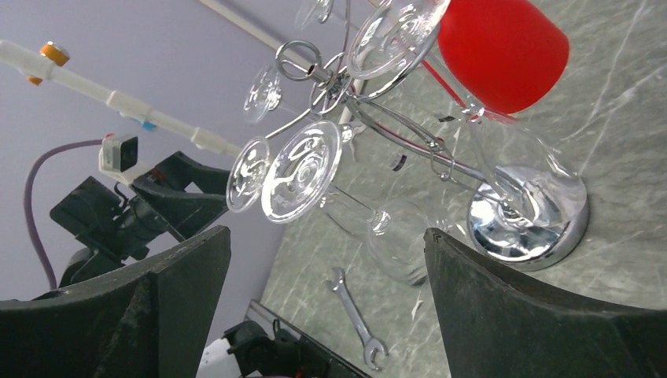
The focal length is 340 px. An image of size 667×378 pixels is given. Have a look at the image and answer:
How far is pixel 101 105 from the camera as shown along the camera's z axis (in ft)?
2.475

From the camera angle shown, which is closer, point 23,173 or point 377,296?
point 377,296

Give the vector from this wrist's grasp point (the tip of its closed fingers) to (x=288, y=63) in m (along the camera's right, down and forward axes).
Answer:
(-0.033, -0.112, 0.109)

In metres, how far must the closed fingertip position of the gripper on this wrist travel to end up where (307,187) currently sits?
0.056

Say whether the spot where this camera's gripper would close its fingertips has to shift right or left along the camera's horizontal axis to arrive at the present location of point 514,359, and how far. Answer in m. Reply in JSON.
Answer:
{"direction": "right", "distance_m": 0.043}

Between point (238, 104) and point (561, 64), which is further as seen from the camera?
point (238, 104)

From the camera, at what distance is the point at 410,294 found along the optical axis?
537mm

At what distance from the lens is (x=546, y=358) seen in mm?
61

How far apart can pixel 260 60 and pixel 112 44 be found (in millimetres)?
354

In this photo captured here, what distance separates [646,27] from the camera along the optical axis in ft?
1.359

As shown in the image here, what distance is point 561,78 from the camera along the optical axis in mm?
474

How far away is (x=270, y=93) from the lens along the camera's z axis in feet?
1.123

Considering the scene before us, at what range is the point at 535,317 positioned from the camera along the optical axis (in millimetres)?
63

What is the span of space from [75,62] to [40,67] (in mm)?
233

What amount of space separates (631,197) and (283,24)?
2.817ft

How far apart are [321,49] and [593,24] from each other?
0.666m

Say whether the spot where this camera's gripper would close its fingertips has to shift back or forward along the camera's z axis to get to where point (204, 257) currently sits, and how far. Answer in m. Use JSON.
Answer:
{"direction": "back", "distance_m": 0.033}

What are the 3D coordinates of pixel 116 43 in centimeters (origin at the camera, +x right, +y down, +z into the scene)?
(-51.0, -32.8, 77.0)

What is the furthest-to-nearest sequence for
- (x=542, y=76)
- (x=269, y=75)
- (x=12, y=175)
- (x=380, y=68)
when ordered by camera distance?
(x=12, y=175) → (x=269, y=75) → (x=542, y=76) → (x=380, y=68)

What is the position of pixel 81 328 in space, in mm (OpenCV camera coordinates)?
(-48, 26, 62)

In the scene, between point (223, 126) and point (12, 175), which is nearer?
point (12, 175)

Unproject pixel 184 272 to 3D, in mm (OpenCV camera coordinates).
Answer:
(-47, 26, 103)

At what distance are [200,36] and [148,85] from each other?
0.186 m

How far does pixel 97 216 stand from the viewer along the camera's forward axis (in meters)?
0.445

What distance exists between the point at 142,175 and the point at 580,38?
63.7 cm

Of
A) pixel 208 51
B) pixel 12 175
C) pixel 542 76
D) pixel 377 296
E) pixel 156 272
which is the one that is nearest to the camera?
pixel 156 272

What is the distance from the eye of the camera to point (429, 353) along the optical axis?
471 mm
